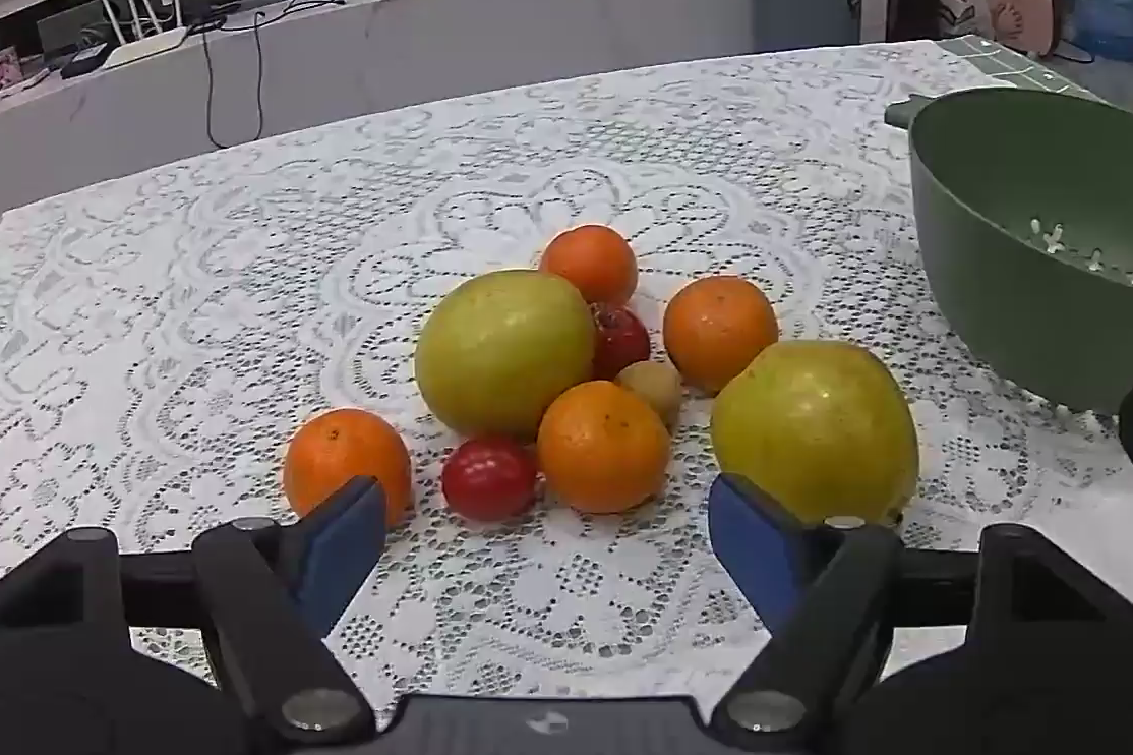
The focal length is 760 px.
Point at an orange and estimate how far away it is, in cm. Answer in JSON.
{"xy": [601, 444], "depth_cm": 24.5}
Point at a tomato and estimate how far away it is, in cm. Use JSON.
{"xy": [488, 480], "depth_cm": 25.4}
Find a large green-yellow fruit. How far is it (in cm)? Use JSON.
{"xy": [816, 420], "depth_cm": 21.3}
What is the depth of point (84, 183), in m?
1.543
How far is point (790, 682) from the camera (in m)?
0.065
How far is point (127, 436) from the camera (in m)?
0.319
